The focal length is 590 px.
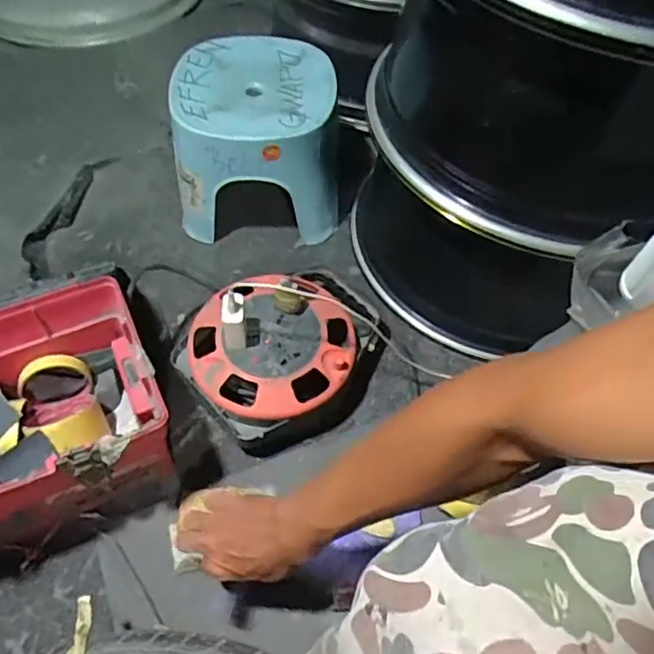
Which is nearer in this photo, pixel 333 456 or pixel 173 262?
pixel 333 456

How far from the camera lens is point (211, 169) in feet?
2.64

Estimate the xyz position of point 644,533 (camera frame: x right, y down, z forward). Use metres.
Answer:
(0.139, 0.091, 0.260)

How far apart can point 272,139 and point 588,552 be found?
2.069 ft

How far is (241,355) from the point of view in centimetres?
70.0

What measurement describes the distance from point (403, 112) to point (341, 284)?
0.809 feet

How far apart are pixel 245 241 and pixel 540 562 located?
0.73 meters

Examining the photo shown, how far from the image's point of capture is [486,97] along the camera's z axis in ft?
1.80

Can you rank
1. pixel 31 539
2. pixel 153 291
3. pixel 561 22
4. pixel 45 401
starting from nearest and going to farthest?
1. pixel 561 22
2. pixel 31 539
3. pixel 45 401
4. pixel 153 291

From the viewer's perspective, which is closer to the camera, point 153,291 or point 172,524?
point 172,524

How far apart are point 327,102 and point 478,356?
1.325ft

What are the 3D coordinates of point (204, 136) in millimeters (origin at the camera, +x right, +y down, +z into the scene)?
(-158, -246, 759)

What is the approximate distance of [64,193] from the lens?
0.96 meters

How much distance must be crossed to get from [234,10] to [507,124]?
0.92 metres

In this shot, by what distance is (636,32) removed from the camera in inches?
16.91

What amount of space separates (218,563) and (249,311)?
0.30 metres

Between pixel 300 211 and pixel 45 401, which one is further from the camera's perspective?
pixel 300 211

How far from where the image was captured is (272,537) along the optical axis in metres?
0.51

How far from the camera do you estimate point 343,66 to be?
1.07m

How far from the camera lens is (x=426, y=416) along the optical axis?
1.265 feet

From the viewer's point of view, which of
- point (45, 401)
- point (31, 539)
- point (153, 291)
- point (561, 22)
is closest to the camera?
point (561, 22)

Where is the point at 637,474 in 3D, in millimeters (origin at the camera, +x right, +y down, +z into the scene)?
(155, 73, 294)

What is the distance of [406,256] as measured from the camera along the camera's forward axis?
78.8 centimetres
